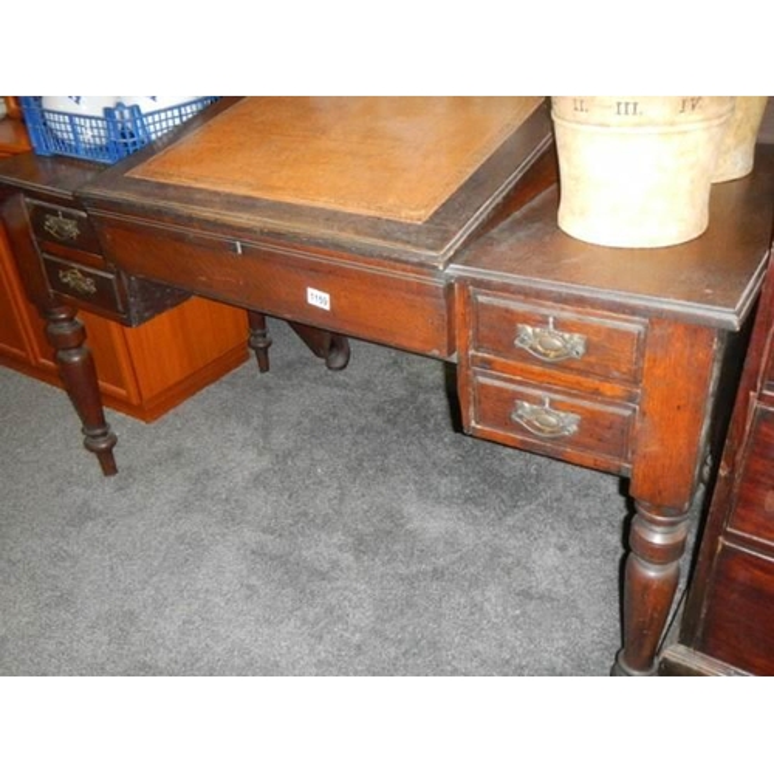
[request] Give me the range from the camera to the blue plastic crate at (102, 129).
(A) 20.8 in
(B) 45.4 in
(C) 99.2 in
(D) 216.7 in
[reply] C
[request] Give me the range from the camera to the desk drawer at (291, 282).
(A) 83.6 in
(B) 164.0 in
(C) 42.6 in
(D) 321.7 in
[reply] A
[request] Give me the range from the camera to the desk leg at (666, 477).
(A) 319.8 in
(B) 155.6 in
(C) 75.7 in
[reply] C
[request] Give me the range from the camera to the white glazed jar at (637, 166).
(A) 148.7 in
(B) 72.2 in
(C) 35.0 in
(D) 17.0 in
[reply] B
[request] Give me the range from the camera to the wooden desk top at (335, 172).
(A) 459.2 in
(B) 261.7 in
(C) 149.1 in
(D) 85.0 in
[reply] D
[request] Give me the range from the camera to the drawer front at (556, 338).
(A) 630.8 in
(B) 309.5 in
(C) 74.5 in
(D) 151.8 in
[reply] C
